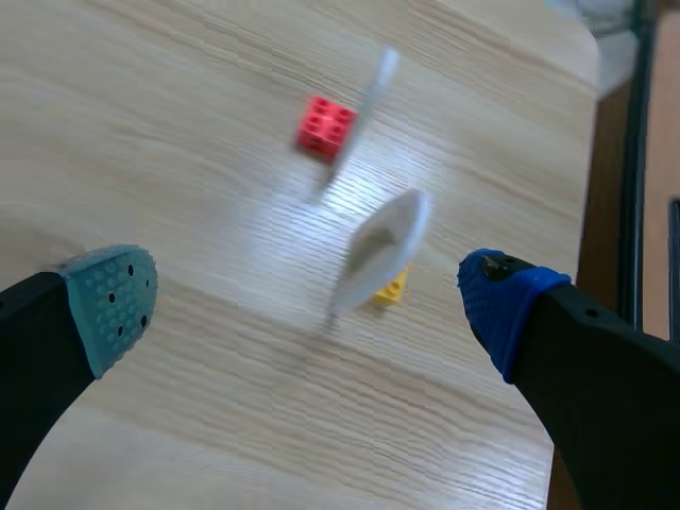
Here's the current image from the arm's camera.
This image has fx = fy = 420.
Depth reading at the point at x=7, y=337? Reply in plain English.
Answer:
The camera is 7.1cm from the point at x=7, y=337.
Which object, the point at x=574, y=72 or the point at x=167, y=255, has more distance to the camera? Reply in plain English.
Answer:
The point at x=574, y=72.
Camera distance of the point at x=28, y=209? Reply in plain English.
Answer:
It's roughly 24.2cm from the lens.
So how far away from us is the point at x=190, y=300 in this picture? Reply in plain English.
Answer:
25.5cm, roughly.
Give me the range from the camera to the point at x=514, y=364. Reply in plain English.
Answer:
About 9.8cm.
